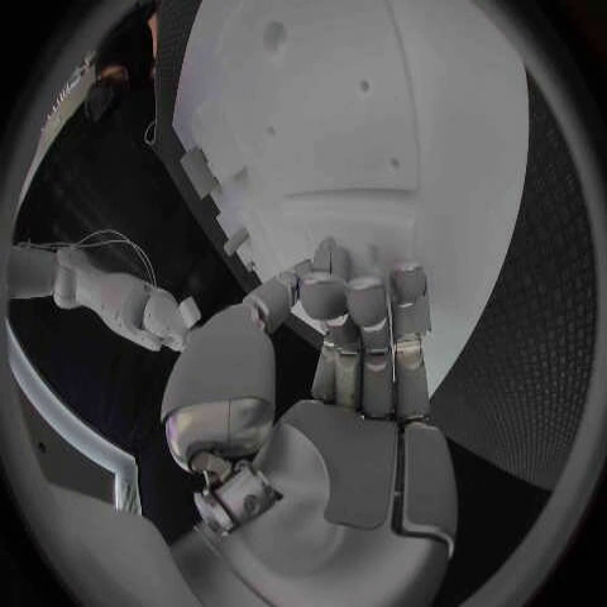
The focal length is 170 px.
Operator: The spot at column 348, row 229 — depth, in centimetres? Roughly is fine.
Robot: 11 centimetres.
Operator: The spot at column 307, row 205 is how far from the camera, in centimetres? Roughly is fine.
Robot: 13 centimetres.
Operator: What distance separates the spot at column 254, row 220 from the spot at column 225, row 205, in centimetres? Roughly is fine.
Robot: 10 centimetres.
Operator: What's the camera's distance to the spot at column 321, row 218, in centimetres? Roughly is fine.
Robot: 12 centimetres.
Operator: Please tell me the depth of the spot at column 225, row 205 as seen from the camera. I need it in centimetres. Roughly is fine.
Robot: 24 centimetres.
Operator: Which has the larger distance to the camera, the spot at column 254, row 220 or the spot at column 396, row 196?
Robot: The spot at column 254, row 220.
